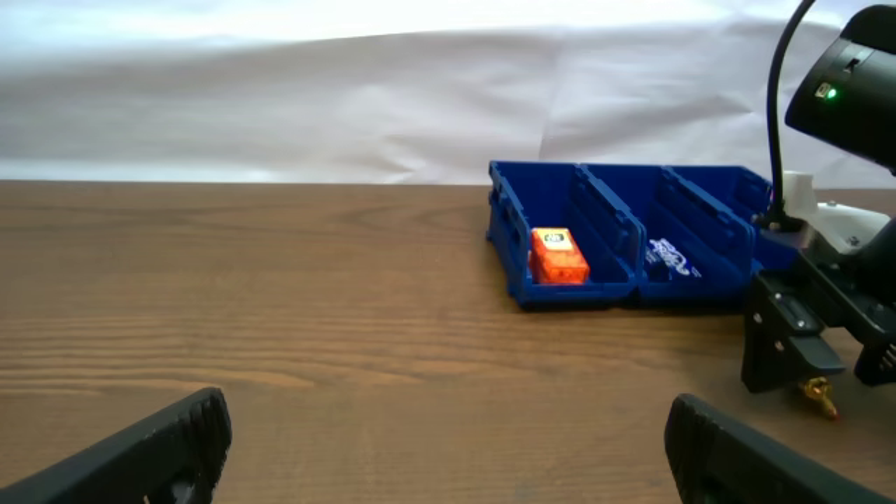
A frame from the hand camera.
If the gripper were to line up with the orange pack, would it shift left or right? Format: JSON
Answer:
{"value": "right"}
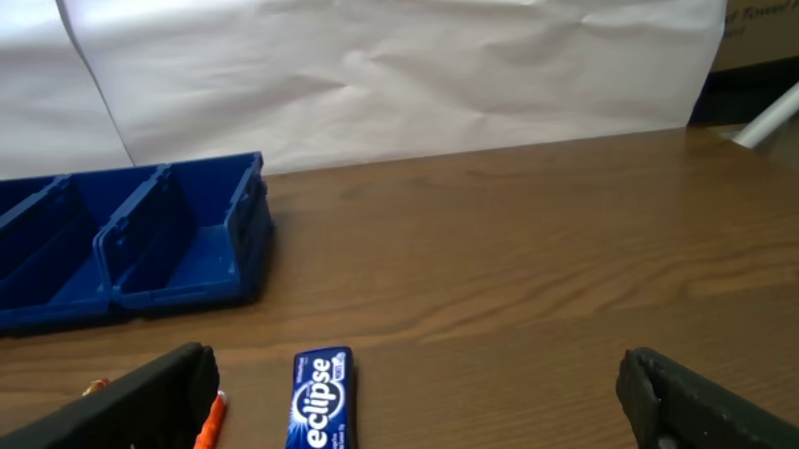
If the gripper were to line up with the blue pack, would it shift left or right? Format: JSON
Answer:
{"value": "left"}
